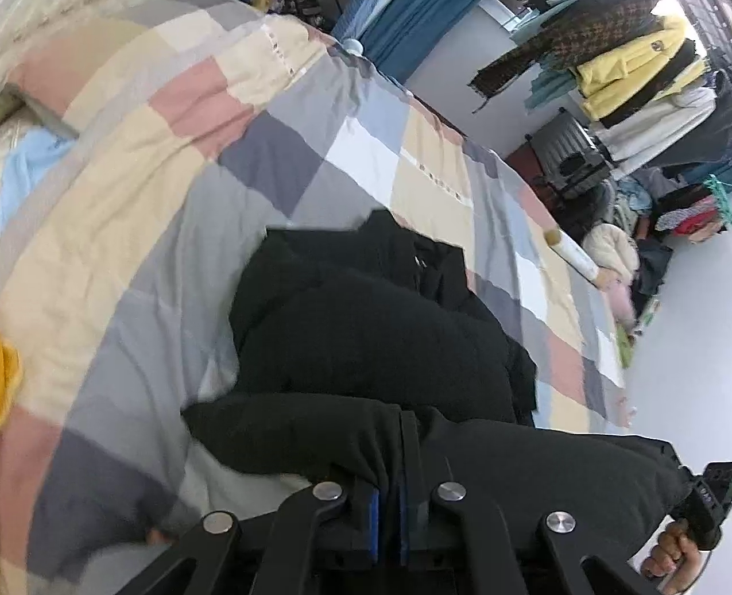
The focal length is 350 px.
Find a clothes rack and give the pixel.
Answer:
(619, 50)

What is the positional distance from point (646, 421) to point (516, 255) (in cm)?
154.4

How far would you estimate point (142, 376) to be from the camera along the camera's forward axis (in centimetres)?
31.0

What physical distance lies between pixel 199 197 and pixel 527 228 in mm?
907

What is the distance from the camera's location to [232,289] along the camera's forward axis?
406mm

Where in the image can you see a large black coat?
(379, 331)

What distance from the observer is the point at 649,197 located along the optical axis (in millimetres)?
1689

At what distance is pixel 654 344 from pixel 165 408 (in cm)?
239.6

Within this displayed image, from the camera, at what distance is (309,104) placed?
653 millimetres

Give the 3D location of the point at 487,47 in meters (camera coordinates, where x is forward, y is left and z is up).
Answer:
(1.747, -0.731, 1.621)

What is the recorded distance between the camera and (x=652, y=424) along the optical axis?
1.39 metres

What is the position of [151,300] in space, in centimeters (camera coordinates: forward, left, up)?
(34.5, 24.1, 0.2)

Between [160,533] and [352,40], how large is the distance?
1442 mm

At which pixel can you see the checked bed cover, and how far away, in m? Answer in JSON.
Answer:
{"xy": [171, 141], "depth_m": 0.425}

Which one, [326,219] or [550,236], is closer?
[326,219]

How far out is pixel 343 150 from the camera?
66.2 cm

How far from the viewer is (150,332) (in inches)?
13.03

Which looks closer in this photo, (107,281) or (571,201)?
(107,281)

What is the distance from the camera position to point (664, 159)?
1.16 m

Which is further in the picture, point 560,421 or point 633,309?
point 633,309
